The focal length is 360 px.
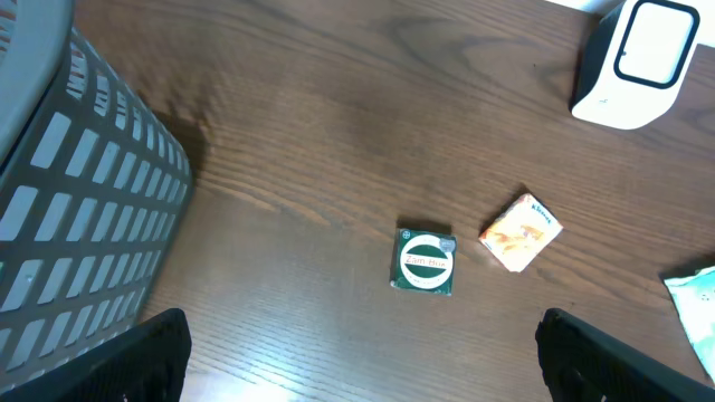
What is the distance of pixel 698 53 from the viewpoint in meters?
0.47

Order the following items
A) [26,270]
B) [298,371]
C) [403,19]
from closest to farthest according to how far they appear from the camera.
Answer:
1. [26,270]
2. [298,371]
3. [403,19]

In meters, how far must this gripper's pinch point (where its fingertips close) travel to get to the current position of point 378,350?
0.33

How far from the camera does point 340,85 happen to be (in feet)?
1.43

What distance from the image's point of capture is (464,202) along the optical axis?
42.3 cm

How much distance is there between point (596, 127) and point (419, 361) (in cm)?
35.5

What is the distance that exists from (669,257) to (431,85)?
351mm

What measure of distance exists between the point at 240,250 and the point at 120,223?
0.16 m

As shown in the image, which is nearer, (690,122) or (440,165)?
(440,165)

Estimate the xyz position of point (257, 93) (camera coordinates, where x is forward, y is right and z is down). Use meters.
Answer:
(0.428, -0.120, -0.128)

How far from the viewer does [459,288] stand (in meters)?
0.41

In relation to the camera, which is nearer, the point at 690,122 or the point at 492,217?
the point at 492,217

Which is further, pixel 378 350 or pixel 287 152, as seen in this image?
pixel 287 152

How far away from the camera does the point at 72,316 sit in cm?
23.0

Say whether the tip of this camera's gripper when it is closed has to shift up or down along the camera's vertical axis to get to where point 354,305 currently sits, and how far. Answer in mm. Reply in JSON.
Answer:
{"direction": "down", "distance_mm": 80}

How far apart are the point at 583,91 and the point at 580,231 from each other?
0.17m

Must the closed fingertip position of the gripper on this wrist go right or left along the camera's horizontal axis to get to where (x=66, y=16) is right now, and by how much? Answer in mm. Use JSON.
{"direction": "left", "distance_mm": 114}

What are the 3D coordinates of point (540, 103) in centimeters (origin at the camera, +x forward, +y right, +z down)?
(44.7, 22.4, -12.2)

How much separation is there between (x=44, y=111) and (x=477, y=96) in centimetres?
41.3

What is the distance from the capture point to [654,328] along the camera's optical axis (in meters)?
0.41

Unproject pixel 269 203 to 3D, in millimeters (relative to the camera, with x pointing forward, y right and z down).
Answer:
(409, -101, 2)

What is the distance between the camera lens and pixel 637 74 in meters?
0.39

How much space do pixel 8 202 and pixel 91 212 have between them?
6.3 centimetres

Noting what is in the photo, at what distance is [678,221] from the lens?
43.5cm

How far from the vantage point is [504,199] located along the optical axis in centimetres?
42.6

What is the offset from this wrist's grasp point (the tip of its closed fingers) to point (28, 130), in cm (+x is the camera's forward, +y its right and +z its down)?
(5.4, -13.7, -6.4)

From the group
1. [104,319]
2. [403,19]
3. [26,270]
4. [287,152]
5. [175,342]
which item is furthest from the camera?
[403,19]
